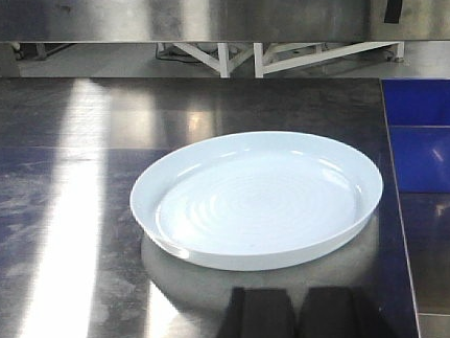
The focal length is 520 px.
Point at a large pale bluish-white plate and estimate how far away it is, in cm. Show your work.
Location: (260, 200)
Endpoints: (131, 201), (378, 201)
Span in the image = 378 - 131 = 247 px
Actual span ≈ 17.7 cm
Depth = focal length × actual span / span in the image = 520 × 17.7 / 247 = 37.3 cm
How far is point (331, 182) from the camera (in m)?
0.424
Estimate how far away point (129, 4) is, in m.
0.650
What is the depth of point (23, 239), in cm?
36.8
